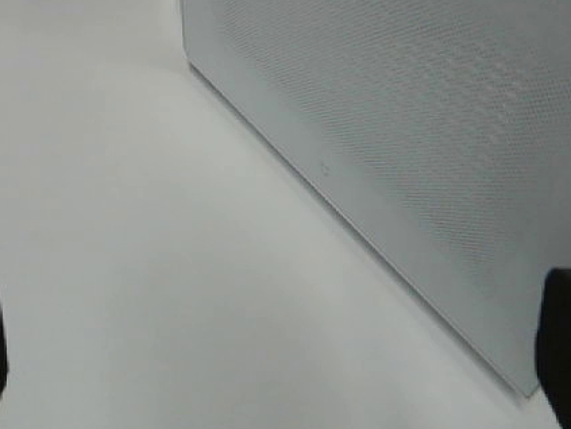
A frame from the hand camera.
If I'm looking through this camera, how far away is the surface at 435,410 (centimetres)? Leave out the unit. 37.9
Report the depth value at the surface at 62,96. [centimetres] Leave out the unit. 51.0
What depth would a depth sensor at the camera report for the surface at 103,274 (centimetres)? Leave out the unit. 42.0
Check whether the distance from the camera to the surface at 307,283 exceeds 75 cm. no
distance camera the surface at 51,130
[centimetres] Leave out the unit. 48.9
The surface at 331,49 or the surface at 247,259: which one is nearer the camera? surface at 331,49
